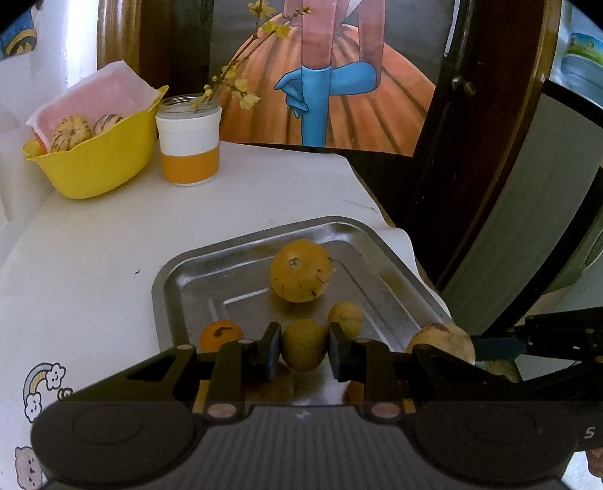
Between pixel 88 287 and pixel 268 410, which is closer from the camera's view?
pixel 268 410

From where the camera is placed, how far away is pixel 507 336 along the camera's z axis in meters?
0.148

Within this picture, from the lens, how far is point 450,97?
0.633 meters

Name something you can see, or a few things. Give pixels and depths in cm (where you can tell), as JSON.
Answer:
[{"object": "steel tray", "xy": [177, 271], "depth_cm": 21.6}, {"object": "big yellow fruit", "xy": [302, 271], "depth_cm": 19.6}, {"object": "small yellow-green fruit", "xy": [304, 343], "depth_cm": 13.3}, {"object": "yellow bowl", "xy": [98, 166], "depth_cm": 23.9}, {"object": "small orange", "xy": [221, 336]}, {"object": "small tan fruit", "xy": [346, 317]}]

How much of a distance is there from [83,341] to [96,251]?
0.106 m

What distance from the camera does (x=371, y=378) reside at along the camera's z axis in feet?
0.252

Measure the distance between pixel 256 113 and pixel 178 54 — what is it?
248 mm

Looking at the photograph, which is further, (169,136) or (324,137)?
(324,137)

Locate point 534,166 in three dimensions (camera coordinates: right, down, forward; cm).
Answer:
(56.0, -23.3, 47.3)

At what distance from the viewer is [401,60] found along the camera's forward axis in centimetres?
54.7

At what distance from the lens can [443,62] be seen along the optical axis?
554 millimetres

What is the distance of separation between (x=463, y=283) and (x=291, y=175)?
2.238 feet

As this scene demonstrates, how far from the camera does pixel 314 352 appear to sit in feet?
0.435

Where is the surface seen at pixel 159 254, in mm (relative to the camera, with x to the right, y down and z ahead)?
(-136, -8, 239)

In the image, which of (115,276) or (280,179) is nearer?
(115,276)

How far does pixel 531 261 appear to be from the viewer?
52.0cm

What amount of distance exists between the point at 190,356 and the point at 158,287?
135 mm

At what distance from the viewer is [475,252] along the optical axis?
0.718m
